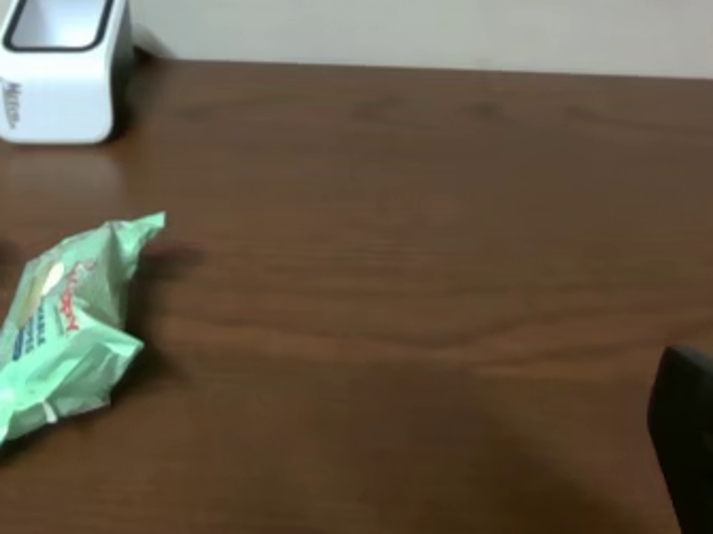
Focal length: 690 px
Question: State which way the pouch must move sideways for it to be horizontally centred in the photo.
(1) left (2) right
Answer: 2

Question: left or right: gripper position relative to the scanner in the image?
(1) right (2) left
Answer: 1

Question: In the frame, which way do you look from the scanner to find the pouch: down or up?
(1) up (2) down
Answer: 2

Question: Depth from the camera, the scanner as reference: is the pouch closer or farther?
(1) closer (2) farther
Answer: 1

